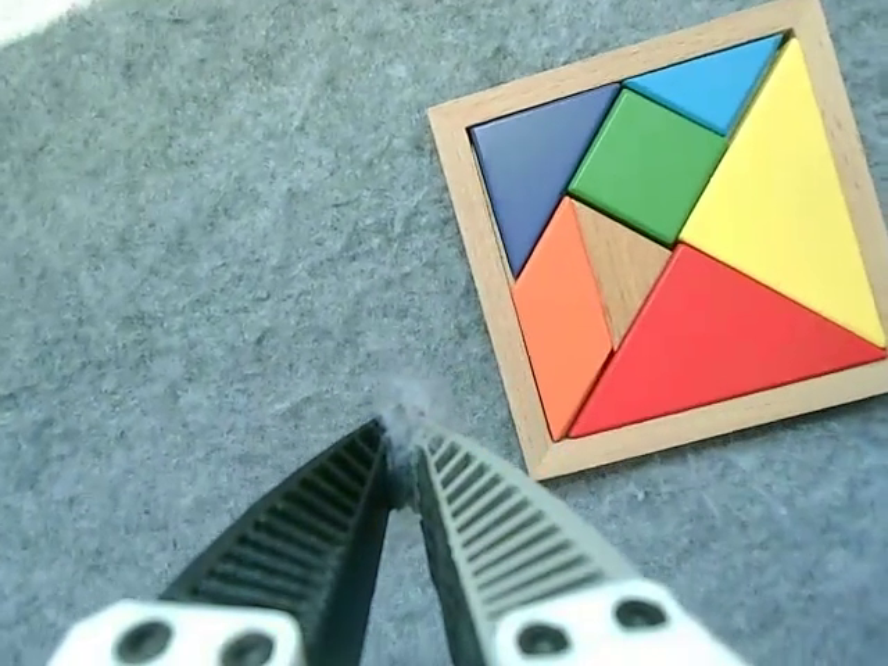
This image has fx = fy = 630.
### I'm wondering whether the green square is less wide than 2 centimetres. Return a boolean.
false

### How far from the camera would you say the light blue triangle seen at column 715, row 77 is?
Around 18.5 centimetres.

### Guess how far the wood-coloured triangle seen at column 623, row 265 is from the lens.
It's about 18.7 centimetres away.

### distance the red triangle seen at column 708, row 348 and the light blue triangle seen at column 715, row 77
Around 8.0 centimetres, point to point.

